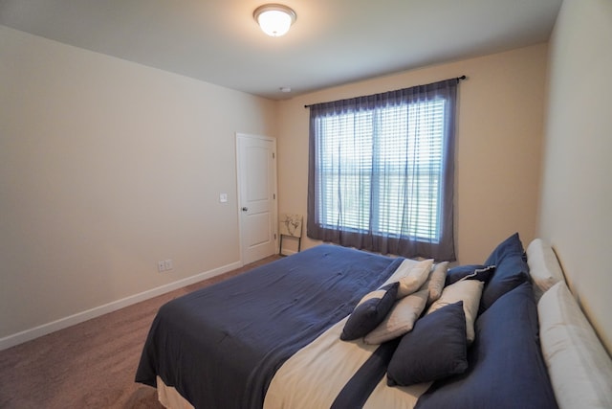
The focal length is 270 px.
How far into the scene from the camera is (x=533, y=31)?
2346mm

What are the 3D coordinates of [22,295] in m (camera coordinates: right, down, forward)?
(-2.49, 0.80, 2.36)

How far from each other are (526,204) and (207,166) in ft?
12.3

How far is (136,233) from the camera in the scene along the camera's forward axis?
306 cm

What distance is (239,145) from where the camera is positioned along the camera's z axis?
4.04 metres

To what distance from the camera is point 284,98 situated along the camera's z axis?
4.41 m

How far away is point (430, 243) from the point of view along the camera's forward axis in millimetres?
3246

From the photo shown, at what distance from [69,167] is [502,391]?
344 centimetres

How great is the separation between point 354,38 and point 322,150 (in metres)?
1.78

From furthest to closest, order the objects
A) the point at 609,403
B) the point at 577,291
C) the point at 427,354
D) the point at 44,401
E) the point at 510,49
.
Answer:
the point at 510,49 > the point at 44,401 > the point at 577,291 > the point at 427,354 > the point at 609,403

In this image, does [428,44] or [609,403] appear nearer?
[609,403]

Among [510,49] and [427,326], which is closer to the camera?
[427,326]

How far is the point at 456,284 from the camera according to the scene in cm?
158

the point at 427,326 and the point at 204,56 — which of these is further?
the point at 204,56

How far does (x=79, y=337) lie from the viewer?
2.44 m

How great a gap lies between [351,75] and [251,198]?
7.53 ft

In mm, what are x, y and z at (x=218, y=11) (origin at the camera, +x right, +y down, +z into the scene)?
(-655, -1445, 2016)

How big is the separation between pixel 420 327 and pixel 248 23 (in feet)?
8.01

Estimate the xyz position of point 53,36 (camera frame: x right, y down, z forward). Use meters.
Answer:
(-2.21, -1.46, 2.35)

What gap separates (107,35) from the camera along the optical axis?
7.73 feet

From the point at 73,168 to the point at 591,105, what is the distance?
379cm

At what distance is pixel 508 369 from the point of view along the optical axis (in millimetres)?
805

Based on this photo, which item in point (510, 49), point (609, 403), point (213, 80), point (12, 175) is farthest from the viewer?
point (213, 80)
